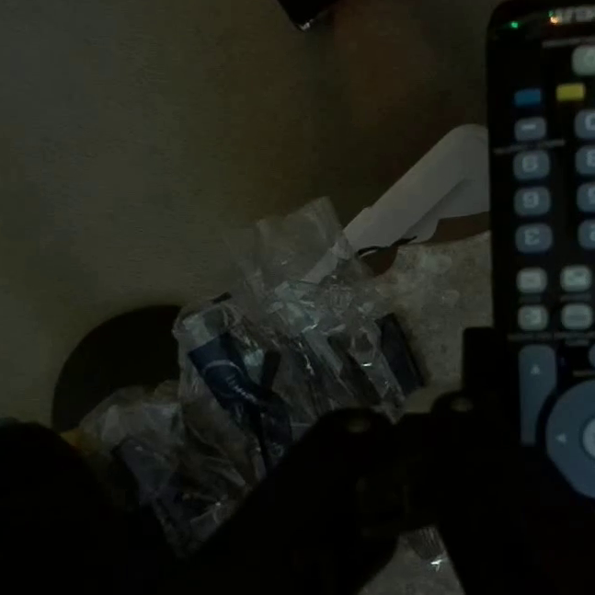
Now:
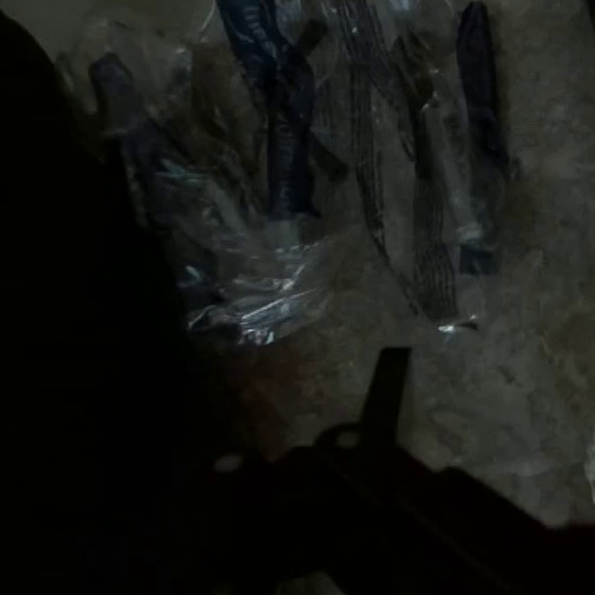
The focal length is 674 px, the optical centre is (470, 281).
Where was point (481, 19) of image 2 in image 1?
[392, 324]
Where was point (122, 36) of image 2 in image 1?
[128, 413]
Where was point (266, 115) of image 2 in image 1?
[255, 439]
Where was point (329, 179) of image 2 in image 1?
hidden
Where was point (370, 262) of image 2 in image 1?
hidden
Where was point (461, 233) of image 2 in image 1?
hidden
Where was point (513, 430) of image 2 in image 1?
out of view
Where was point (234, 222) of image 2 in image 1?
hidden
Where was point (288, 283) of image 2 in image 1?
hidden
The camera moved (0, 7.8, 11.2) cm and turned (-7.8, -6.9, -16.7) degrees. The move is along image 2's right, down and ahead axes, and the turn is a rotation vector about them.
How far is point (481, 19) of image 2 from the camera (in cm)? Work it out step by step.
Match in image 1: (392, 324)
Lens distortion: small
With the camera's turn undone = (392, 324) rotated by (7.8, 6.9, 16.7) degrees = (477, 221)
Disparity in y = 221 − 19 = 202 px
Pixels from centre = 221 − 281 = -60 px
Depth = (focal length × move down − pixels from centre × move ahead) ÷ disparity = (674 × 7.8 − (-60) × 11.2) ÷ 202 = (5257.2 − (-672)) ÷ 202 = 5929.2 ÷ 202 = 29.4 cm
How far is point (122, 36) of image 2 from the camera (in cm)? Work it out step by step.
Match in image 1: (128, 413)
Lens distortion: small
With the camera's turn undone = (128, 413) rotated by (7.8, 6.9, 16.7) degrees = (217, 231)
Disparity in y = 231 − 36 = 195 px
Pixels from centre = 231 − 281 = -50 px
Depth = (focal length × move down − pixels from centre × move ahead) ÷ disparity = (674 × 7.8 − (-50) × 11.2) ÷ 195 = (5257.2 − (-560)) ÷ 195 = 5817.2 ÷ 195 = 29.8 cm
